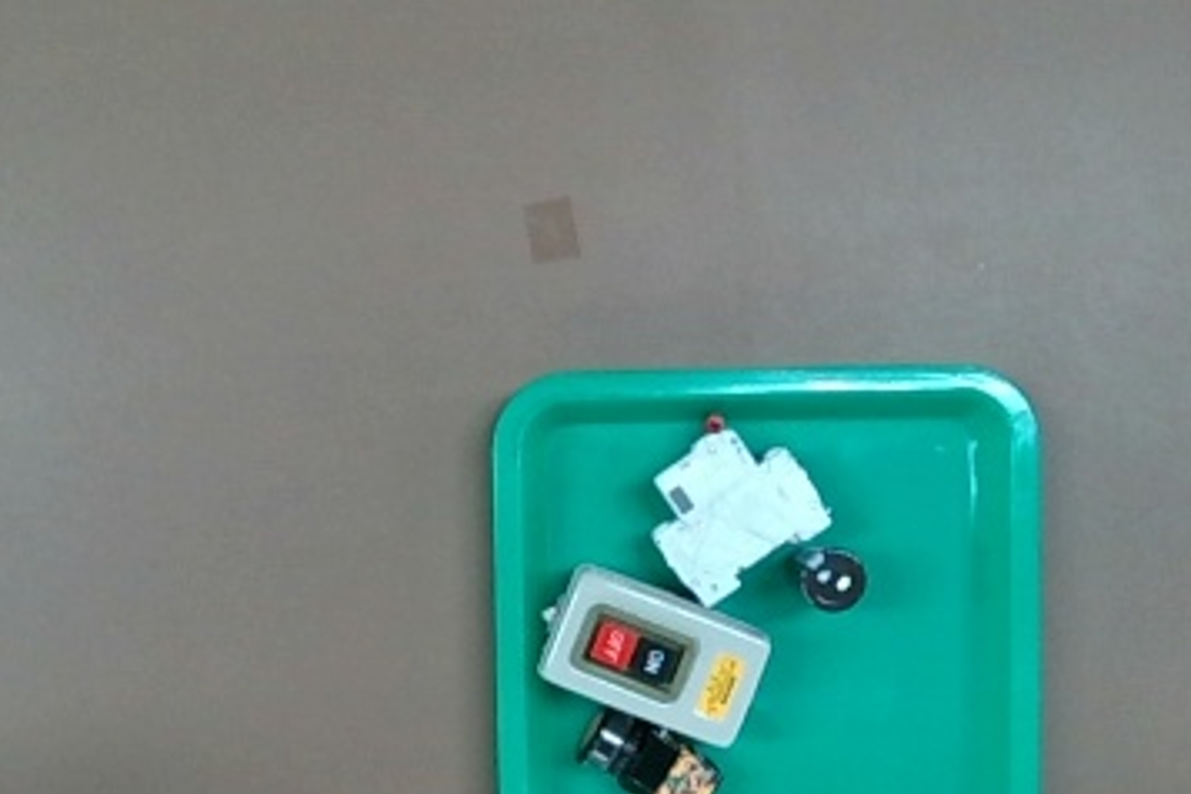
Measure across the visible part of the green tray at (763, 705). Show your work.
Real size ≈ 26.2 cm
Endpoints: (498, 705), (1035, 705)
Apparent size = 1035 − 498 = 537 px
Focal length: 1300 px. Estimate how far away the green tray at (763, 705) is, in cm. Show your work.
Distance from the camera = focal length × real size ÷ apparent size = 1300 × 26.2 ÷ 537 = 63.4 cm
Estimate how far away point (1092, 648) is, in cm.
65.1
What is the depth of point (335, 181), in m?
0.643
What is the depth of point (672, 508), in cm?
61.6
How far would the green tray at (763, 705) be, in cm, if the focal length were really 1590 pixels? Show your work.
Distance from the camera = focal length × real size ÷ apparent size = 1590 × 26.2 ÷ 537 = 77.6 cm
